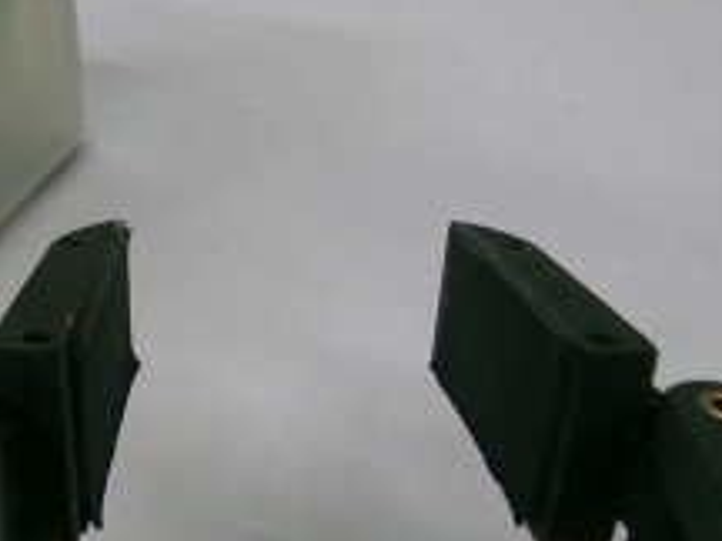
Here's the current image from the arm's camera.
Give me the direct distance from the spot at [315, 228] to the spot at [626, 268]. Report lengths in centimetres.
About 7.7cm.
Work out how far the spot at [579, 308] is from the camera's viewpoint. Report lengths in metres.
About 0.085m.
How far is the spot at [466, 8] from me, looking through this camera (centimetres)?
It's roughly 30.6cm from the lens.
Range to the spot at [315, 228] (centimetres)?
About 19.7cm from the camera.
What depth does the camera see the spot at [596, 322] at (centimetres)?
I'd say 8.2cm.
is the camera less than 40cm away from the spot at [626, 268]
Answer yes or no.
Yes.
